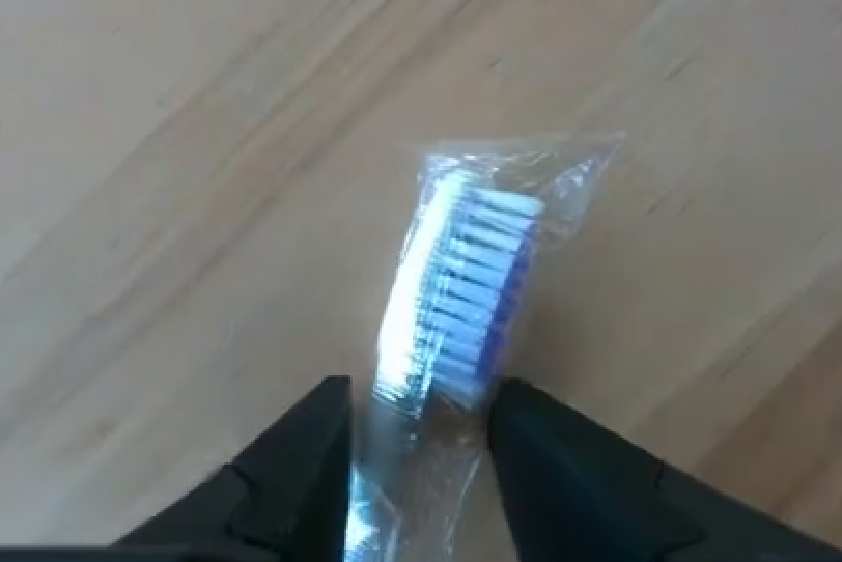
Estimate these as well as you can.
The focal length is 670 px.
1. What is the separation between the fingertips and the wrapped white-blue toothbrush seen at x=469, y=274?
I'd put it at 3.2cm.
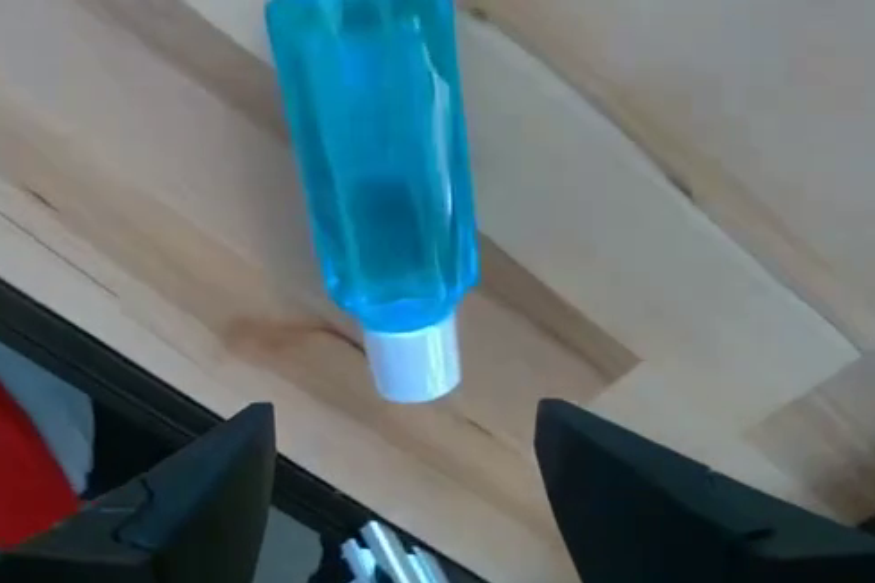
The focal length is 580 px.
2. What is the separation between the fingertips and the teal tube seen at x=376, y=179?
I'd put it at 4.7cm.
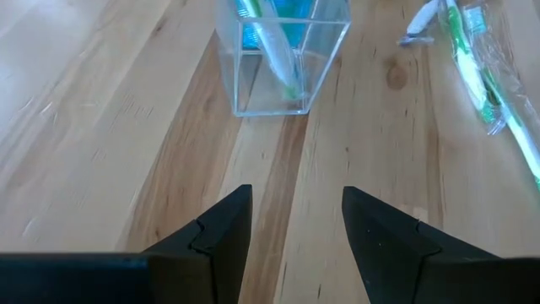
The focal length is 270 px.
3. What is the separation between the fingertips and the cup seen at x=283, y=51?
I'd put it at 9.6cm.
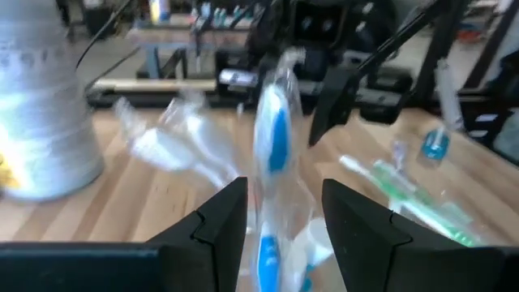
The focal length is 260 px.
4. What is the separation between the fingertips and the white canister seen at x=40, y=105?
I'd put it at 27.8cm.
